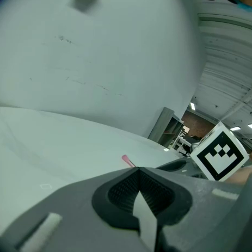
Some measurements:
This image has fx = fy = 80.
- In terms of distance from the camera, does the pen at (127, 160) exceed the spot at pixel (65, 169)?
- Yep.
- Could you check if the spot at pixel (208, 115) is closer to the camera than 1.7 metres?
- Nope.
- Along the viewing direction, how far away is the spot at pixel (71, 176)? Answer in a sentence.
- The picture puts the spot at pixel (71, 176) at a depth of 0.138 metres.
